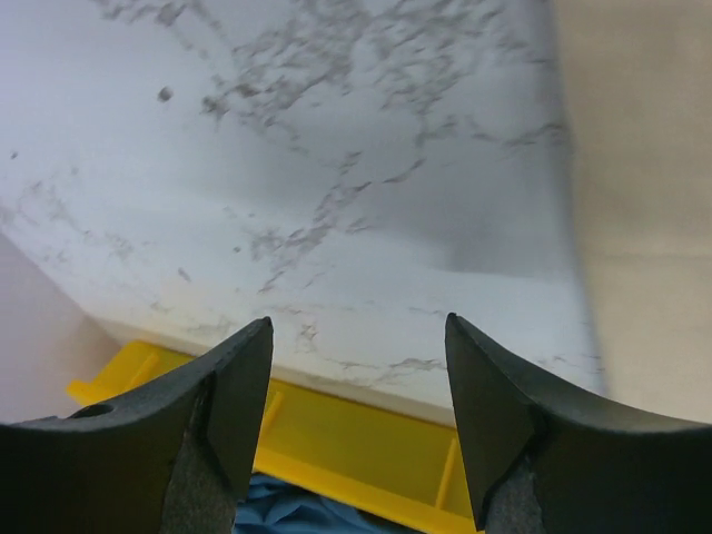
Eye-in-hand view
Operator: So how far away from us is the spot at pixel column 533, row 384 in this picture?
Robot: Around 3.4 inches.
Operator: Say whether the spot at pixel column 645, row 269 is located less than 7 inches from the camera that shot this. Answer yes or no.
Robot: Yes.
Operator: Which of the spot at pixel column 409, row 485 or the spot at pixel column 148, row 118 is the shorter distance from the camera?
Robot: The spot at pixel column 148, row 118.
Operator: How far would I have to move to get from the spot at pixel column 434, row 513 to the spot at pixel column 148, row 118 in a straight line?
Robot: Around 9.1 inches.
Operator: Is the spot at pixel column 55, row 198 in excess of 20 inches from the lens? Answer yes or no.
Robot: No.
Operator: How far is it from the spot at pixel column 409, row 485 over to the spot at pixel column 55, row 198?
Robot: Around 10.2 inches.
Operator: Does the spot at pixel column 369, row 457 or the spot at pixel column 434, row 513 sit farther from the camera?
Robot: The spot at pixel column 369, row 457.
